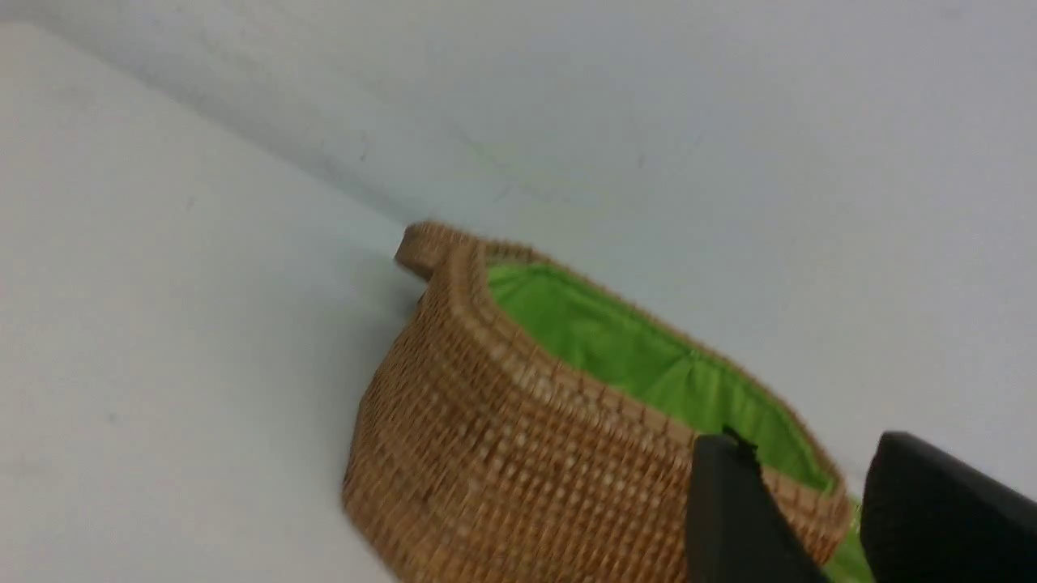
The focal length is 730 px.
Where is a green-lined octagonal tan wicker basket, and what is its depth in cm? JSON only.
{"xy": [541, 402], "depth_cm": 31.6}
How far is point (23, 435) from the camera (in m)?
0.300
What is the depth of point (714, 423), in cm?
51.0
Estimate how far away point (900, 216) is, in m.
0.753
